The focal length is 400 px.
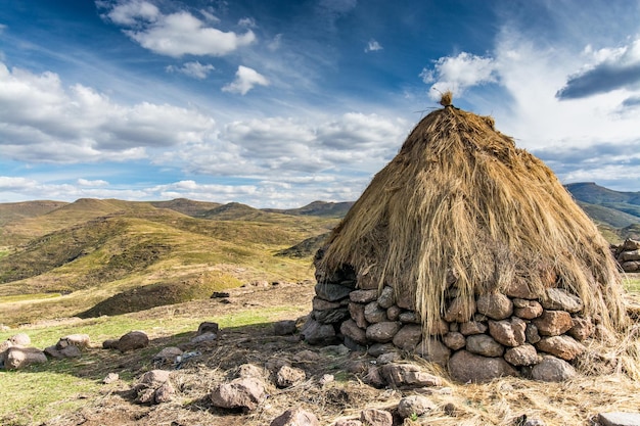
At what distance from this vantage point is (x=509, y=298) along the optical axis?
6.00 meters

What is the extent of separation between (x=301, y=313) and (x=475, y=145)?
24.1 ft

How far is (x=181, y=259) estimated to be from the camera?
46656mm

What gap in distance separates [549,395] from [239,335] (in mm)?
6293

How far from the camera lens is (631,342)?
20.2ft

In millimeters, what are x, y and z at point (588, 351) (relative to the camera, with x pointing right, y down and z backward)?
(3899, 2020, -5844)

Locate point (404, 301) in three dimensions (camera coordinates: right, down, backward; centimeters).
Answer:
(136, 143, -649)

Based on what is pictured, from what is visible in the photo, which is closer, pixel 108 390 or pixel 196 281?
pixel 108 390

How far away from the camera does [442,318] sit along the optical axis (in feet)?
20.3

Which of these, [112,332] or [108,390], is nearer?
[108,390]

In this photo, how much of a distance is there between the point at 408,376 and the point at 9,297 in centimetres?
4758

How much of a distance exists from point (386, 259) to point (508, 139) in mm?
3953

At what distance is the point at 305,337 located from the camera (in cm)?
813

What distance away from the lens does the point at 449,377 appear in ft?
19.4

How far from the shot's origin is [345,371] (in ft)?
20.6

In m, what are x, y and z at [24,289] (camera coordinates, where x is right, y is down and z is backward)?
(-33.57, 8.70, -45.62)

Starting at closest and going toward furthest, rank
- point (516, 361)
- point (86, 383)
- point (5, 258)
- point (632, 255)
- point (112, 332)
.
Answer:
point (516, 361), point (86, 383), point (112, 332), point (632, 255), point (5, 258)

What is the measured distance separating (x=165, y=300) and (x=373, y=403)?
20.6m

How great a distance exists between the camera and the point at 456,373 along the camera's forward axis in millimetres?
5941

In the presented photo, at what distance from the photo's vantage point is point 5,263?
214 ft

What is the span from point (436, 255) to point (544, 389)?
2.30 m

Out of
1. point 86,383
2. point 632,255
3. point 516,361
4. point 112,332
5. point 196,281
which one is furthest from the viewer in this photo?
point 196,281

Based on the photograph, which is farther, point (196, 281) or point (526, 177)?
point (196, 281)
